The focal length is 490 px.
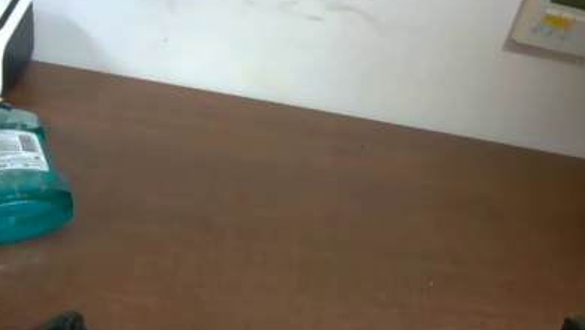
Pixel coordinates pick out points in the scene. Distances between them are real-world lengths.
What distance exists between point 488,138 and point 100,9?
535 mm

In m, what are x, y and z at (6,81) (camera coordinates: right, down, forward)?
(-0.279, -0.082, 0.488)

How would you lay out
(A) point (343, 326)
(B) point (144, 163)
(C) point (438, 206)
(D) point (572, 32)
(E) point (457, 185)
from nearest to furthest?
(A) point (343, 326), (B) point (144, 163), (C) point (438, 206), (E) point (457, 185), (D) point (572, 32)

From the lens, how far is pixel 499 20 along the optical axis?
0.595m

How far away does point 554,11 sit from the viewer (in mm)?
589

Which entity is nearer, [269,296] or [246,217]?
[269,296]

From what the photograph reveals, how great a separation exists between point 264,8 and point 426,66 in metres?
0.220

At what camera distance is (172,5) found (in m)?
0.572

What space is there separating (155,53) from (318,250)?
0.348m

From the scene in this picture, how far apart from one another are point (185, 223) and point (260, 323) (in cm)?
11.2

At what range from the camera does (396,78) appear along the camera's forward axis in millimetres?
629

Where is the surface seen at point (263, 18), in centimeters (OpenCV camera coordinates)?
(-3.4, -17.6, 58.4)

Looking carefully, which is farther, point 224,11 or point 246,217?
point 224,11

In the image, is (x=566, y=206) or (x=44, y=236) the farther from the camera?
(x=566, y=206)

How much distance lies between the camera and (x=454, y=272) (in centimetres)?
40.1

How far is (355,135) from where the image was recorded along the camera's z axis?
0.598 m

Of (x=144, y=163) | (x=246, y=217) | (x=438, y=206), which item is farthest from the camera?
(x=438, y=206)

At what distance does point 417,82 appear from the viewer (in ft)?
2.080

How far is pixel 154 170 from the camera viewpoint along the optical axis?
443mm

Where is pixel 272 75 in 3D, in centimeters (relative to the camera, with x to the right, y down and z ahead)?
(-2.4, -11.4, 62.0)

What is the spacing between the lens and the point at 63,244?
13.49 inches

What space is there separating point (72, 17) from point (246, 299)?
42.4 centimetres

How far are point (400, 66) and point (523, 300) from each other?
0.339 metres
